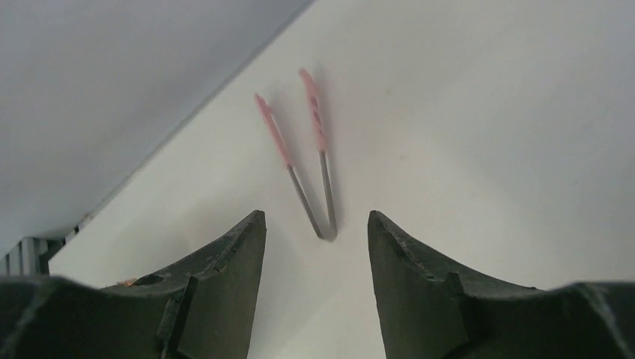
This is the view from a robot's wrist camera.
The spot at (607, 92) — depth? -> 23.6 centimetres
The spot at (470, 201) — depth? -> 25.1 centimetres
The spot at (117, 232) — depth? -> 41.2 centimetres
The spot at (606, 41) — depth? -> 24.7 centimetres
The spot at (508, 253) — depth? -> 22.9 centimetres
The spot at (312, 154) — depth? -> 32.6 centimetres
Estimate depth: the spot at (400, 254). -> 9.4 centimetres
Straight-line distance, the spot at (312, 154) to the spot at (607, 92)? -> 24.1 centimetres
